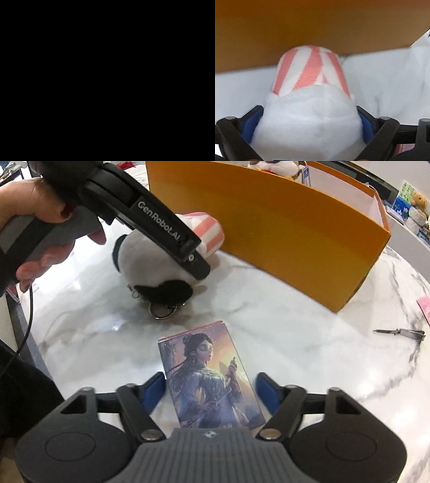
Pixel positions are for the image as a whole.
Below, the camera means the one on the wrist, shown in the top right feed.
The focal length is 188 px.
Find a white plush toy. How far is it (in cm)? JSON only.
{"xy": [308, 123], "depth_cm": 8.8}
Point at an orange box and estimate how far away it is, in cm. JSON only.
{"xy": [283, 8], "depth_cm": 11.4}
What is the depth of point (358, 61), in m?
0.208
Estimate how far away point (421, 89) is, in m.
0.210
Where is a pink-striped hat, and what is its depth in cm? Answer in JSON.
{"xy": [308, 71], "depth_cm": 10.9}
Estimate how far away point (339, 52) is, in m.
0.193
